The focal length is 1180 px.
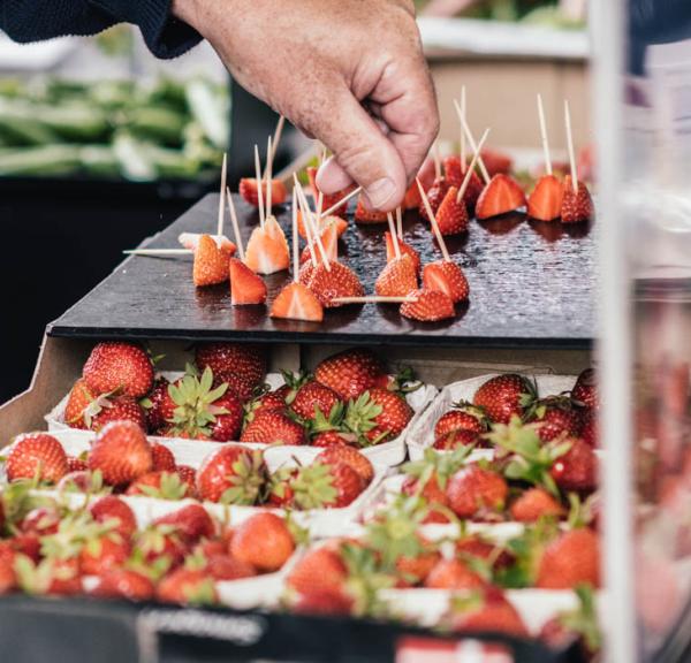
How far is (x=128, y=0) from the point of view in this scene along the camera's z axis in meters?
2.40

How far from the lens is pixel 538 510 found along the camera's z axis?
5.51 feet

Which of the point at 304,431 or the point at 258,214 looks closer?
the point at 304,431

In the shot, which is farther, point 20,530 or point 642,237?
point 20,530

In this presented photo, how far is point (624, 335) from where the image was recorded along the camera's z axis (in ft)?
3.54

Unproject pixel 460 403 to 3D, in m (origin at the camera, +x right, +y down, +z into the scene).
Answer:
(0.22, 0.14, 2.23)

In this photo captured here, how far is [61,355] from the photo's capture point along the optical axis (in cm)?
234

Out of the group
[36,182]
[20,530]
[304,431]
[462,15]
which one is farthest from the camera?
[462,15]

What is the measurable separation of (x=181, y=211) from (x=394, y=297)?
2263 mm

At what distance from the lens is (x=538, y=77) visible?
5.44 metres

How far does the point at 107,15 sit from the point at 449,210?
35.0 inches

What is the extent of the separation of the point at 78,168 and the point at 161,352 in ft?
9.62

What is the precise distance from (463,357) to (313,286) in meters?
0.38

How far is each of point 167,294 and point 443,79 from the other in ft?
11.6

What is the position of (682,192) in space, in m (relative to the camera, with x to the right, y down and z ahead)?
(0.57, -0.23, 1.98)

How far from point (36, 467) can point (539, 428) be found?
0.83m

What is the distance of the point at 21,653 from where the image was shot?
53.5 inches

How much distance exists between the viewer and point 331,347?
248cm

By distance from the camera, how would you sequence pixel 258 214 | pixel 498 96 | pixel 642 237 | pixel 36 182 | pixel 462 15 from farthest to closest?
1. pixel 462 15
2. pixel 498 96
3. pixel 36 182
4. pixel 258 214
5. pixel 642 237

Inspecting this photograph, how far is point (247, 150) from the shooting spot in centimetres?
425

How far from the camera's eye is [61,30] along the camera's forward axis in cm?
264

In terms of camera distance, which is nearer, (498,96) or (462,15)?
(498,96)

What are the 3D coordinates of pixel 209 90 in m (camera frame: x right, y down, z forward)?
(-0.66, -1.16, 5.67)
